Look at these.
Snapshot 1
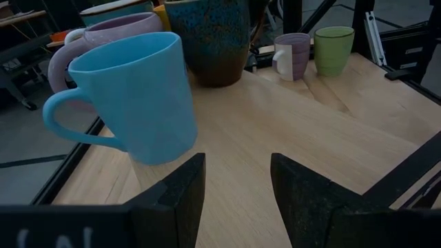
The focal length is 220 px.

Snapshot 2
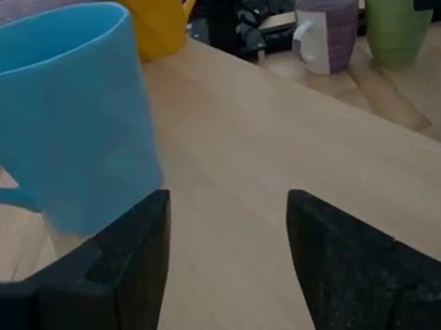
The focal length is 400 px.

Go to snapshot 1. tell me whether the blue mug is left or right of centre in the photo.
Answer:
Left
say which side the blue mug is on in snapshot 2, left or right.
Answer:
Left
